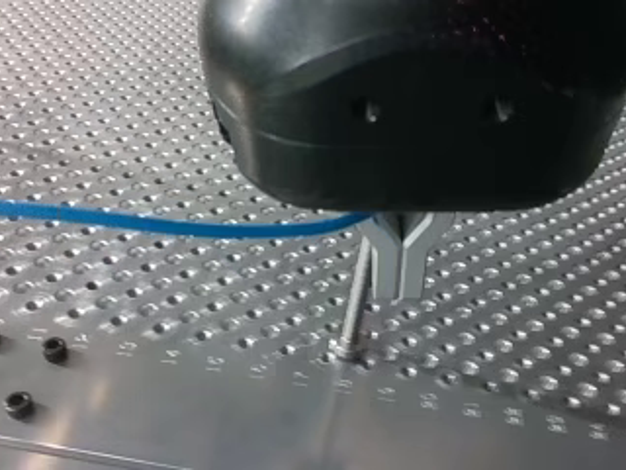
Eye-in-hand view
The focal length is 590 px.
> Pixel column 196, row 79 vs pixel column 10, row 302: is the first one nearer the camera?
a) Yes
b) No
b
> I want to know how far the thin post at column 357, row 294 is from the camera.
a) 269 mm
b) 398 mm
a
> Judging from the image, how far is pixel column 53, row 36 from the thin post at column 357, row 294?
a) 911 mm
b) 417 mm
b
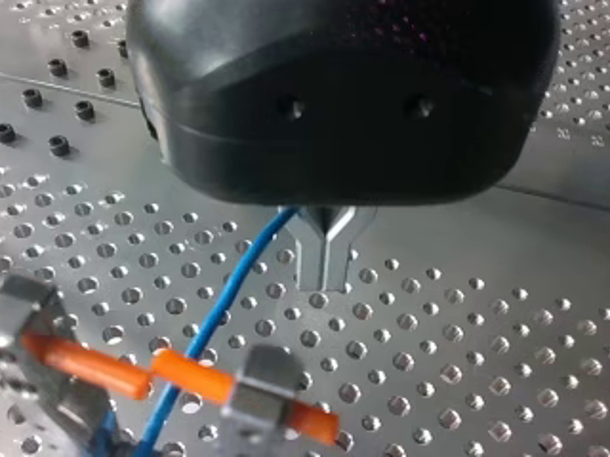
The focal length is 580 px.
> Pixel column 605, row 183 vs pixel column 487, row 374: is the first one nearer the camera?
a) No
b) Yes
a
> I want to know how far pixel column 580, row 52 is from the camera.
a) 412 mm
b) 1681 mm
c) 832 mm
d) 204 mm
a
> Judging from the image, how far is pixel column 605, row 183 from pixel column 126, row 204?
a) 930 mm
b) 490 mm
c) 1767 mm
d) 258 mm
d
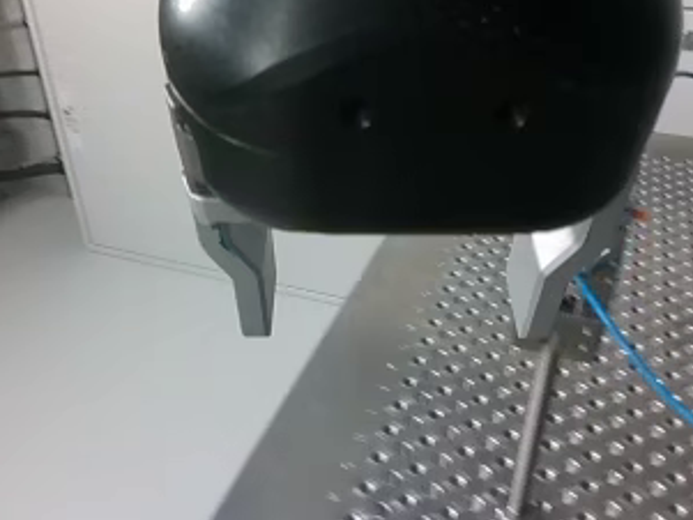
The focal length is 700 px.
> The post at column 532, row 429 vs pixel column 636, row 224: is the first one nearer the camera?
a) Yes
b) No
a
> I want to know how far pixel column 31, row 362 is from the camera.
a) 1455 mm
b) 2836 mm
a
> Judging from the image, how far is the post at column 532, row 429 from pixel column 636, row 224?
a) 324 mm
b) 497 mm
a
